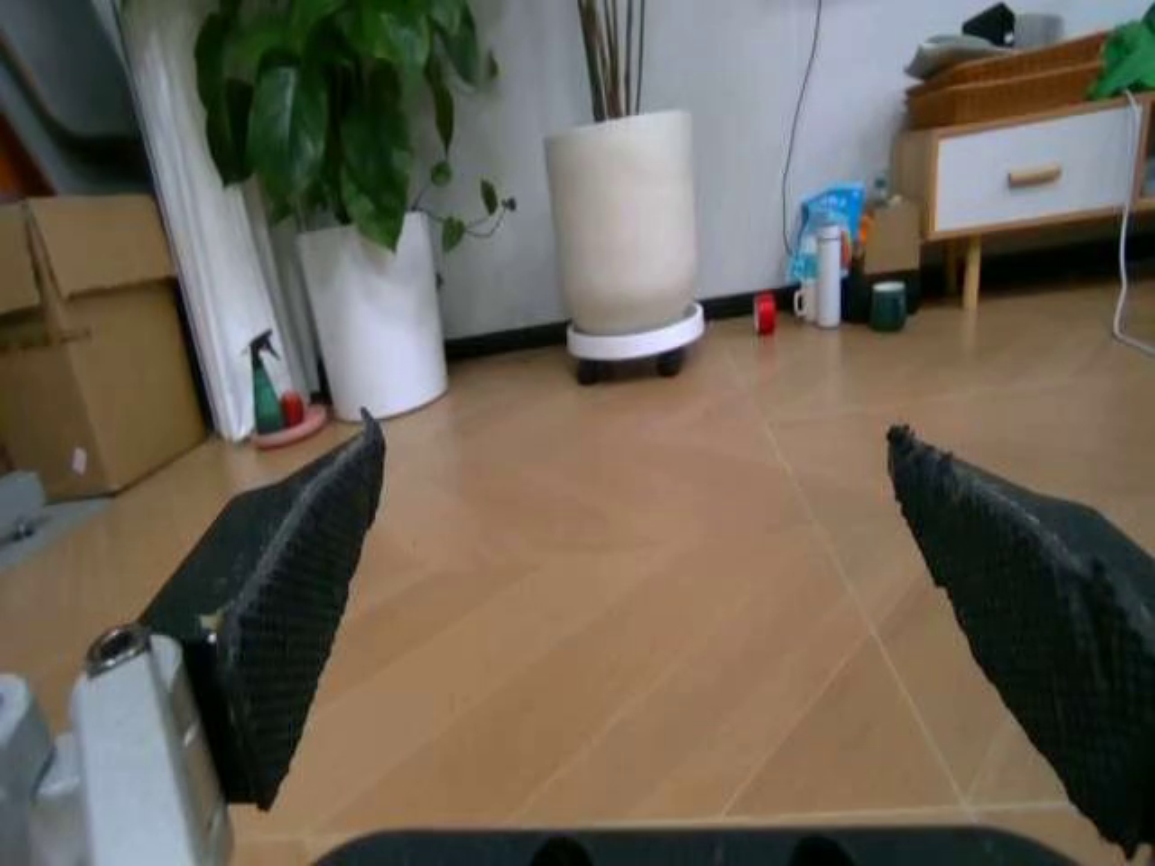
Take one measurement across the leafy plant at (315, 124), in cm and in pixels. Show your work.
Real size ≈ 65.8 cm
Edges: (206, 124), (453, 124)
Size in the image = 453 - 206 = 247 px
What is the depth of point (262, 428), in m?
1.631
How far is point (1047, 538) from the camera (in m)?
0.087
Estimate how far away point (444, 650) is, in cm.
78.4
